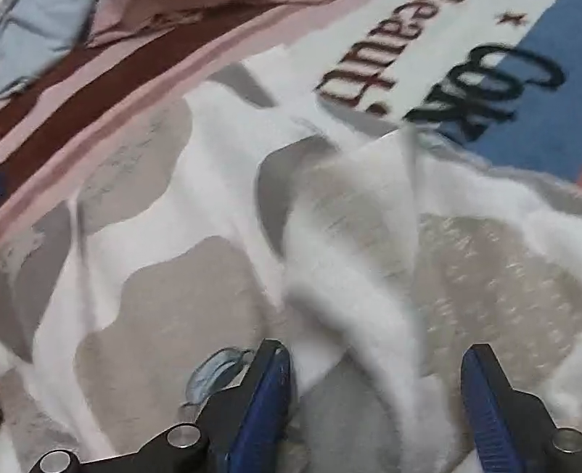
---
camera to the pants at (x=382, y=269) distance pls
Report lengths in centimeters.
12.7
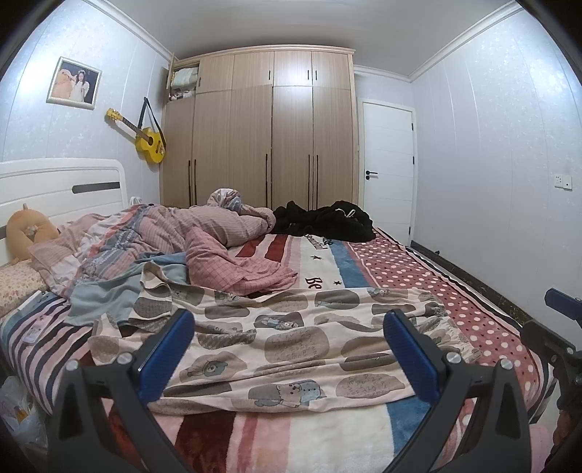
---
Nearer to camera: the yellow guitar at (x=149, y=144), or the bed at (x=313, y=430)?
bed
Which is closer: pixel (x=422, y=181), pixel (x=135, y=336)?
pixel (x=135, y=336)
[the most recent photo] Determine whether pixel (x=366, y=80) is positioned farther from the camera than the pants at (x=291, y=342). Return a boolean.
true
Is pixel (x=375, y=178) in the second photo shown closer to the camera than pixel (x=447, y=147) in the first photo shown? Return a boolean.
false
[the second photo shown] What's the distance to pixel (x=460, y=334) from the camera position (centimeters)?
33.5
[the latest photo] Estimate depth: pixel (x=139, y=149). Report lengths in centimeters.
170.0
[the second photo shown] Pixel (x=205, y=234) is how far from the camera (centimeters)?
60.4
